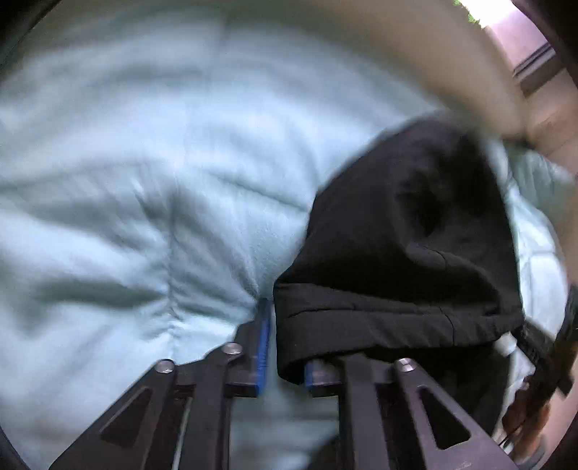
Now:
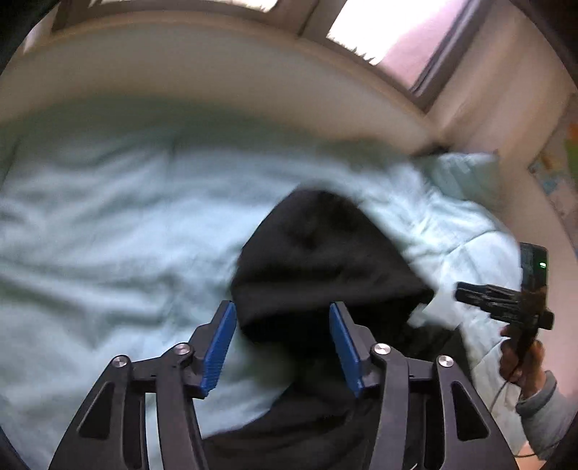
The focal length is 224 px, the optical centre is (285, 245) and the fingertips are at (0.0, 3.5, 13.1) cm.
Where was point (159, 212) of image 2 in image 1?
[193, 92]
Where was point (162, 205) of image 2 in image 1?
[201, 84]
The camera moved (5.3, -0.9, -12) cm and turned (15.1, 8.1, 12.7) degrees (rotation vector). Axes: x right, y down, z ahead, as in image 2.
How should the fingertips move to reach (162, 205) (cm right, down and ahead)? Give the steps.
Match in image 1: (201, 84)
Lens distortion: too large to triangulate
Estimated depth ≈ 26.3 cm
Right of the camera ≈ -16.5 cm
Down from the camera ≈ -5.2 cm
From the fingertips = (right, down, depth) − fingertips = (-16.5, -5.2, 26.3) − (0.0, 3.5, 13.1) = (-16.5, -8.7, 13.2) cm
Between the fingers? no
